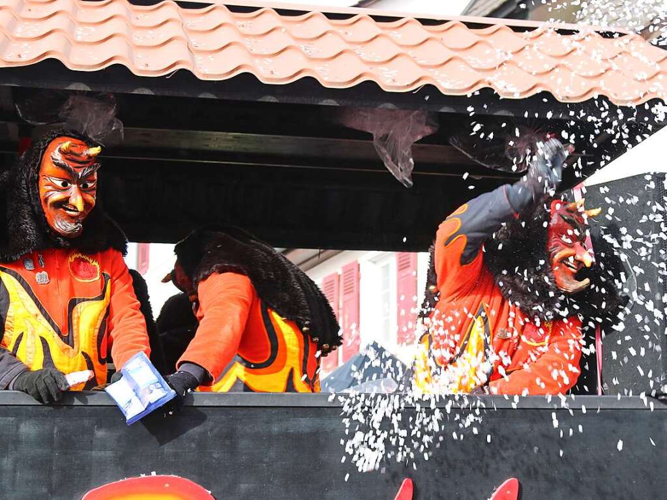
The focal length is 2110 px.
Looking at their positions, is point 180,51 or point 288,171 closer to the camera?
point 180,51

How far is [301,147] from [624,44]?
1695 mm

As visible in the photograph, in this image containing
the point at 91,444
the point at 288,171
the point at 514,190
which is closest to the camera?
the point at 91,444

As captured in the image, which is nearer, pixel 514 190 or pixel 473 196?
pixel 514 190

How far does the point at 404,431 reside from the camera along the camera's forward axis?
7.04 meters

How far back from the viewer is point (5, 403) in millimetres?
6418

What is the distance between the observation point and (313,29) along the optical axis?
7906mm

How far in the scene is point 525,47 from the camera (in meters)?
8.06

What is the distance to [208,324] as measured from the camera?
297 inches

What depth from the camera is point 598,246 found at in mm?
8719

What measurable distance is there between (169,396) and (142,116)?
2.46m

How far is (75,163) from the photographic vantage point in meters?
7.59

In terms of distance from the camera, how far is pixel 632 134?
8.22 meters

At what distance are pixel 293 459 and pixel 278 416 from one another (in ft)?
0.47

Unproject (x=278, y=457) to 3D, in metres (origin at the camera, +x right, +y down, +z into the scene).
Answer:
(-0.18, 0.66, 6.75)

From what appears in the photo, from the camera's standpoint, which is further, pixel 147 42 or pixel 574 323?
pixel 574 323

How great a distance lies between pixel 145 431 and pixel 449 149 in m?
3.23

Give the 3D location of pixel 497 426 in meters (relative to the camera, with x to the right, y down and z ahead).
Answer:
(0.56, 0.60, 7.20)

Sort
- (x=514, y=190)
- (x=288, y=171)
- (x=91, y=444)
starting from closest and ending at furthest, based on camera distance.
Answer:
(x=91, y=444)
(x=514, y=190)
(x=288, y=171)

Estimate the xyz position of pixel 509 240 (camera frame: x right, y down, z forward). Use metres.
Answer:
(0.73, -0.04, 8.74)

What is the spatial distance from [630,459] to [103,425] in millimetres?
1957

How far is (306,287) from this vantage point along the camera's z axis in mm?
9102

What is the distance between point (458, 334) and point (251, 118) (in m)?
1.26
